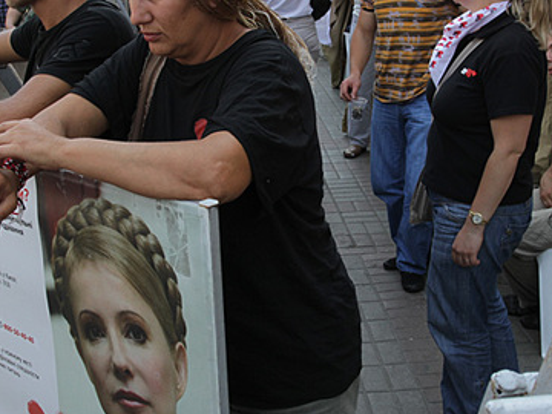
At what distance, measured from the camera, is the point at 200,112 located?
1767 mm

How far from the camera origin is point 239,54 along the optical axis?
174cm

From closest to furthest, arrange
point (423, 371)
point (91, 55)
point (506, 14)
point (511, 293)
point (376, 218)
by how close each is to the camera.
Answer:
point (91, 55) < point (506, 14) < point (423, 371) < point (511, 293) < point (376, 218)

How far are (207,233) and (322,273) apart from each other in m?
0.58

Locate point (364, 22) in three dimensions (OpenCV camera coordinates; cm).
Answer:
(54, -114, 502)

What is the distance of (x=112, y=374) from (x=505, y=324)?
6.42 feet

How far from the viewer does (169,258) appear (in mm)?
1442

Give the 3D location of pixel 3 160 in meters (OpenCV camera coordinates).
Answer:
(-0.54, -0.09, 1.62)

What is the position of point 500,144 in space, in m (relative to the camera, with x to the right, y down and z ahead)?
(0.77, -0.21, 2.83)

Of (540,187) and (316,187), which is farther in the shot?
(540,187)

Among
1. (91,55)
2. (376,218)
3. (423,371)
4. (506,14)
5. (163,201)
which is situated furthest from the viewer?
(376,218)

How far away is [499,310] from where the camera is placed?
318 cm

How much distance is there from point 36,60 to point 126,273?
1.11m

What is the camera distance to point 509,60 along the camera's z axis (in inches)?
109

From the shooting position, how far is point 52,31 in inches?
90.6

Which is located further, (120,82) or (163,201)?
(120,82)

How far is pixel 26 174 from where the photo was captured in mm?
1637

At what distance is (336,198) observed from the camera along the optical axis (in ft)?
21.4

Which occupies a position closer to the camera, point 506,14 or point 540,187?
point 506,14

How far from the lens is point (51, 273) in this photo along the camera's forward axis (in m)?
1.71

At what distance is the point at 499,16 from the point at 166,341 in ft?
6.30

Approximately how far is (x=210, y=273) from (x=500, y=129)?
1728mm

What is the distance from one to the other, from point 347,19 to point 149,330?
7041 millimetres
